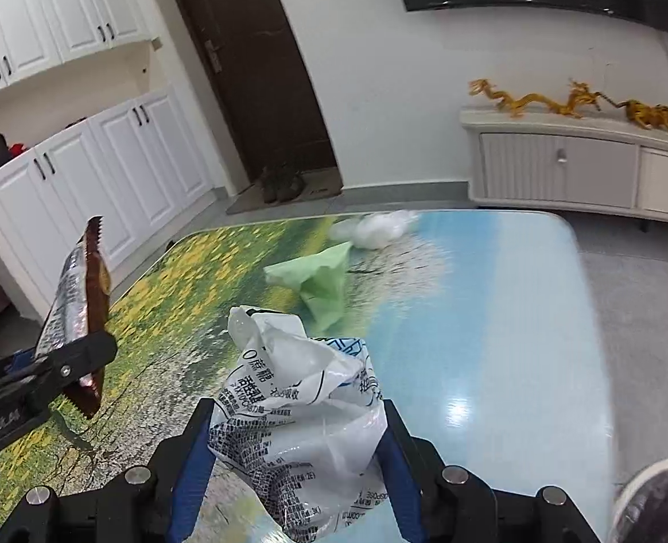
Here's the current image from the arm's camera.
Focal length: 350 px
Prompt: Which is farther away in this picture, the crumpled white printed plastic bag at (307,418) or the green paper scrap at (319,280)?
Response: green paper scrap

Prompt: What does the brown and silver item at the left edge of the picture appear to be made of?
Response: Thin plastic or foil film

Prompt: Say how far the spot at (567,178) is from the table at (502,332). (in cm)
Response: 102.1

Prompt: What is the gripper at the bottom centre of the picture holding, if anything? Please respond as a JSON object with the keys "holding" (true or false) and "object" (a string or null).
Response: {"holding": true, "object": "crumpled white printed plastic wrapper"}

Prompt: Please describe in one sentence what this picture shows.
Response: The picture shows a gripper holding a crumpled, printed white wrapper over a table with a colourful landscape design, in a room with white cabinets and a dark door.

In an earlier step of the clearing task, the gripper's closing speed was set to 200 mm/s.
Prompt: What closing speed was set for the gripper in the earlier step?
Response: 200 mm/s

